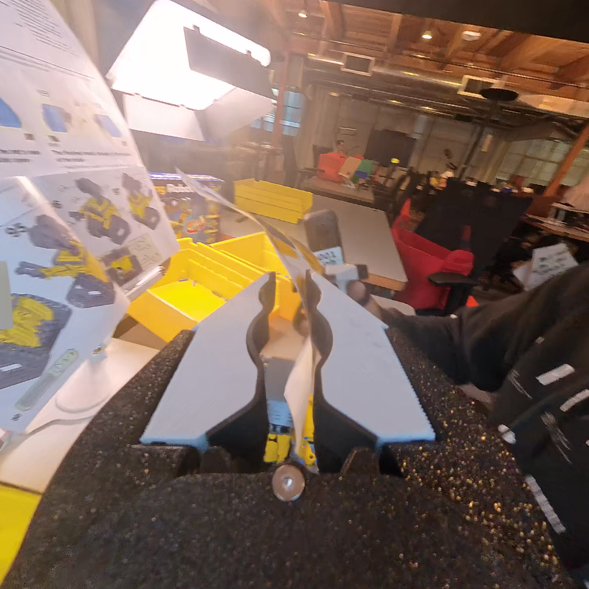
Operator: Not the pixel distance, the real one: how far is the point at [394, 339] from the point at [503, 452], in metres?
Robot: ~0.04 metres
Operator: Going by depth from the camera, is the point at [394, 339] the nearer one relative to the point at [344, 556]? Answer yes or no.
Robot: No
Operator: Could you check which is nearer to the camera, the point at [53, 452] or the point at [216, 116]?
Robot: That would be the point at [53, 452].
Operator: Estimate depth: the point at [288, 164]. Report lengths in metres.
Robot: Approximately 3.11 metres.
